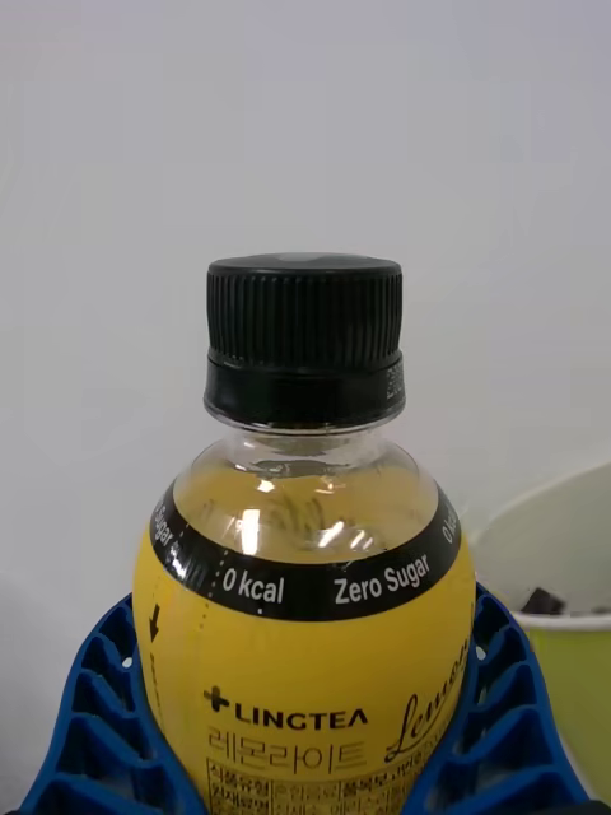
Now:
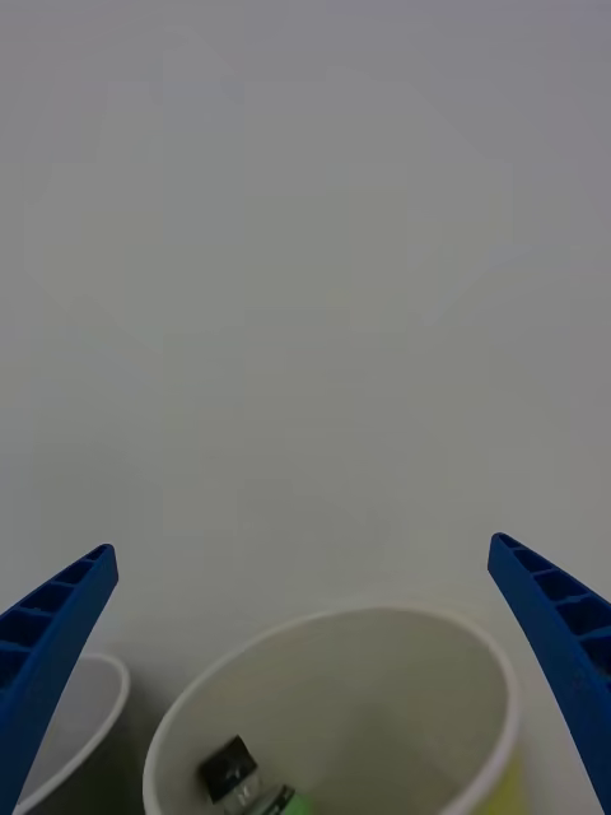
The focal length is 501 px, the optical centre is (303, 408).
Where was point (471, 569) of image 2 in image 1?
out of view
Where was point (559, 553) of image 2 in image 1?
out of view
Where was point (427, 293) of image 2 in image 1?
out of view
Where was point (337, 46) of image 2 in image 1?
out of view
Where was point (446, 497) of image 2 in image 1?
out of view
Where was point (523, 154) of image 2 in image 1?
out of view
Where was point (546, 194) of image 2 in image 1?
out of view
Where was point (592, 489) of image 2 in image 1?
out of view
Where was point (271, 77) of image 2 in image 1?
out of view
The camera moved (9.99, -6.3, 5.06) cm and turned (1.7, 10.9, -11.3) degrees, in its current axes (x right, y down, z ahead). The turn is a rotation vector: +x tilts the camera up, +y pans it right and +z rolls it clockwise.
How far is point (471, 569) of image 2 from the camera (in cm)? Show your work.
In image 1: out of view, so can't triangulate
Estimated depth ≈ 34.7 cm
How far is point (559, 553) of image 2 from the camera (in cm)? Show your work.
In image 1: out of view, so can't triangulate
Estimated depth ≈ 33.4 cm
